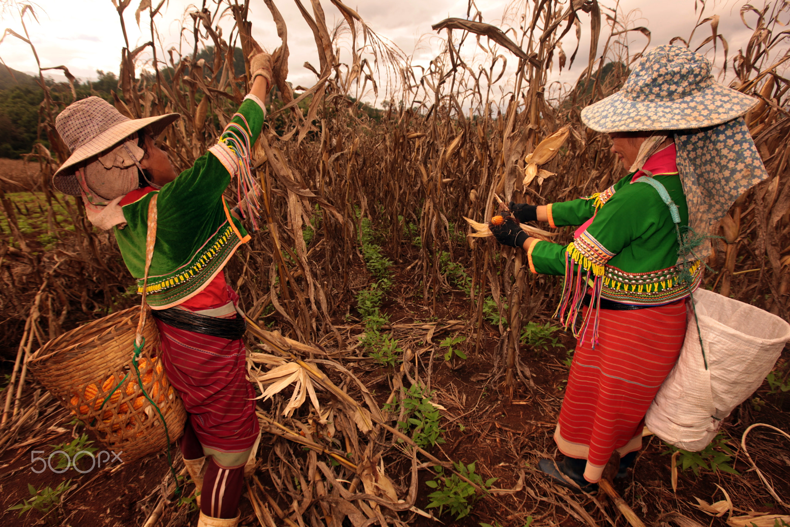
Depth reading at the blue floral bonnet hat near <690, 126> in m? 1.28 metres
So is the woman wearing checkered hat near <637, 250> further from the camera than 0.83 metres, would you say? (Y/N) Y
Could you check if the spot at pixel <718, 142> is closer to the camera than 1 metre? (Y/N) N
distance from the spot at pixel <643, 229> to the woven bamboo basket near <102, 372> in m? 1.84 metres
Can you tell me which is farther away, the spot at pixel <687, 328> or the woven bamboo basket? The spot at pixel <687, 328>
Using depth, how far is the green rope near <158, 411> from the blue floral bonnet hat near <690, 126> in m? 1.93 metres
